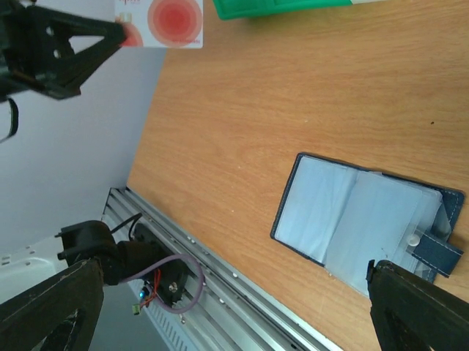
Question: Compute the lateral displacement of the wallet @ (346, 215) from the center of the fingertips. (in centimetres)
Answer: 10.2 centimetres right

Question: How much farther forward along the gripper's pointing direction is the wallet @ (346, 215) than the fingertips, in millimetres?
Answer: 149 millimetres

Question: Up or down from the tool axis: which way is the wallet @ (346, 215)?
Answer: down

